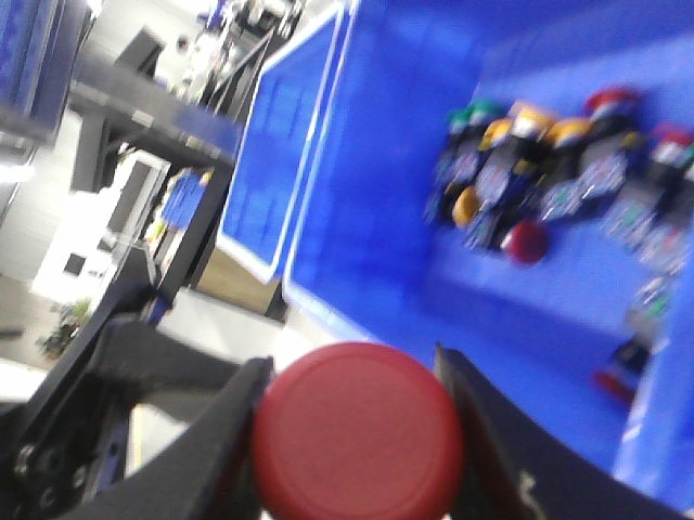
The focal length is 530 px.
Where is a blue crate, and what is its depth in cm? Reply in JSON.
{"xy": [268, 184], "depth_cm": 100.6}
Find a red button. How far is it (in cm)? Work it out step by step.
Location: (358, 436)
Edge pixels: (253, 431), (461, 431)
Size in the image = 461 − 253 = 208 px
Actual size ≈ 3.4 cm
Distance = focal length × actual size / size in the image = 530 × 3.4 / 208 = 8.7 cm
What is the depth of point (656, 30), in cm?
40.2
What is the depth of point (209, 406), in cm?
9.1
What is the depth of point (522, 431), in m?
0.08
